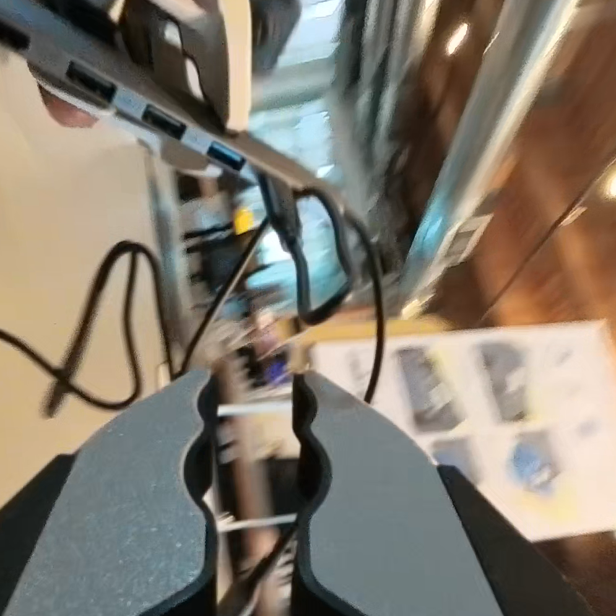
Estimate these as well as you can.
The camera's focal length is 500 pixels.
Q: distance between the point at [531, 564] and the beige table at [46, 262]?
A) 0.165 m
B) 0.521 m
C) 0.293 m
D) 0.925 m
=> C) 0.293 m
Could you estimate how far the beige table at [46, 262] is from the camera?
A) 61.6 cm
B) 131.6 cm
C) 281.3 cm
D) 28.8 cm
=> D) 28.8 cm
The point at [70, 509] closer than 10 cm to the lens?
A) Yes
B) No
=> A) Yes
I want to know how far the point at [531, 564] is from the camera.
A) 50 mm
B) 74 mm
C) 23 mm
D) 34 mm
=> B) 74 mm
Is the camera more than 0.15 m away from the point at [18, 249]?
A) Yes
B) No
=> A) Yes
